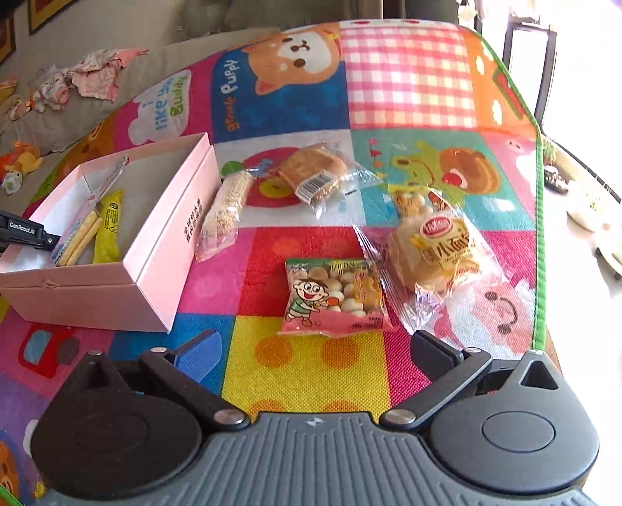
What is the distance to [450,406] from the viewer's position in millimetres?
57

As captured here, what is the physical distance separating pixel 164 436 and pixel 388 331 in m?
0.162

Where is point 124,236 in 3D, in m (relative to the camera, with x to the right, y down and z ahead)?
(-0.204, -0.032, 0.260)

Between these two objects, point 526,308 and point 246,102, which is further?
point 246,102

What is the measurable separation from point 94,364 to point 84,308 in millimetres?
136

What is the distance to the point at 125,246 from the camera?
24.8 cm

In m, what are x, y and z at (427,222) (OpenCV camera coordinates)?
(0.078, -0.031, 0.195)

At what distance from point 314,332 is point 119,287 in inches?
4.90

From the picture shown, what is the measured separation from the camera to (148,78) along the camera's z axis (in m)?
0.806

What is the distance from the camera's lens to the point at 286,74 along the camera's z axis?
1.143ft

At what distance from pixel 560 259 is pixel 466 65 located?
1.061ft

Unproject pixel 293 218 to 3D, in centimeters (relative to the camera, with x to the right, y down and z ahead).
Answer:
(-2.2, -4.4, 27.1)

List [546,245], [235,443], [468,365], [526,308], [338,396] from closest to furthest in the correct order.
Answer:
[235,443] → [468,365] → [338,396] → [526,308] → [546,245]

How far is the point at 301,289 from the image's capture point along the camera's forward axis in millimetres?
189

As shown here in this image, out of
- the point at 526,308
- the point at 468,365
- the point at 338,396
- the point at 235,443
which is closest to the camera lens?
the point at 235,443

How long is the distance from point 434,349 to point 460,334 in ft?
0.318

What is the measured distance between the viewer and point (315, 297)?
18.5cm

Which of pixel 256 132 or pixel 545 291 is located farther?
pixel 256 132

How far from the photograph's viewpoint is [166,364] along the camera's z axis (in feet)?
0.255

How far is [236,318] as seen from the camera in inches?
7.68

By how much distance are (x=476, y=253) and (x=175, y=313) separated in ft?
0.718

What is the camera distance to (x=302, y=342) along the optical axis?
183mm

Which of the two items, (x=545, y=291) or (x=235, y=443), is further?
(x=545, y=291)
